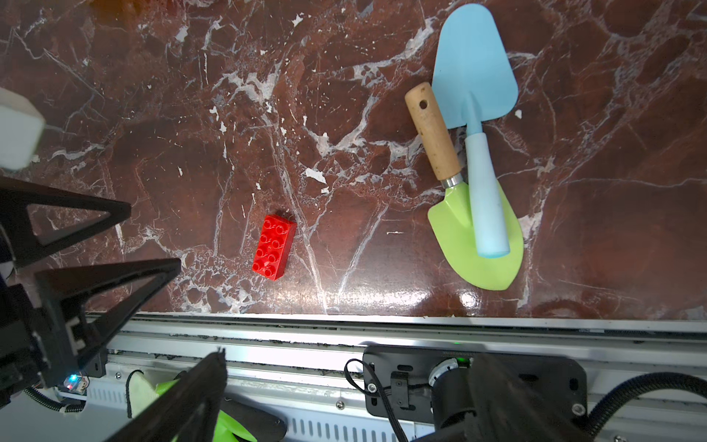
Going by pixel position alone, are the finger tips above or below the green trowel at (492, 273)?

below

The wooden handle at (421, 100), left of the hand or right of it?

right

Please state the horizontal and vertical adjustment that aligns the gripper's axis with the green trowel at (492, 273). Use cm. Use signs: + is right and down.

+14.0, +5.7

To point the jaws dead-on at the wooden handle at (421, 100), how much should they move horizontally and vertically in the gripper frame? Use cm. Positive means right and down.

+6.8, -7.9

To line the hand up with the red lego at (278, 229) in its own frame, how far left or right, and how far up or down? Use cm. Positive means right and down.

-6.9, +4.1

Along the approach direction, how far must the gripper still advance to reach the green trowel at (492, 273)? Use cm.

12.5

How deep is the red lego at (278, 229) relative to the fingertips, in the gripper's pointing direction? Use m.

0.179

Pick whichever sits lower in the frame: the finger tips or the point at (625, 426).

the point at (625, 426)

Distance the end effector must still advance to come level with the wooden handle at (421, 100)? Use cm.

17.1

